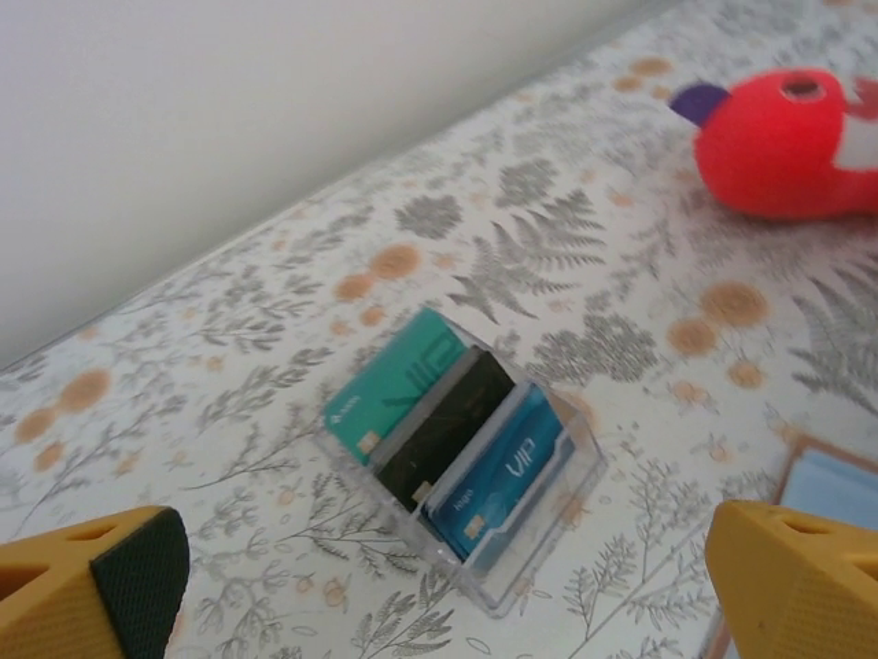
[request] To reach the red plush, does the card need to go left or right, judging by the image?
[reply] Right.
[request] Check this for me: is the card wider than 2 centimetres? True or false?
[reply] True.
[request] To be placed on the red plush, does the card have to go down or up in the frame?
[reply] Up.
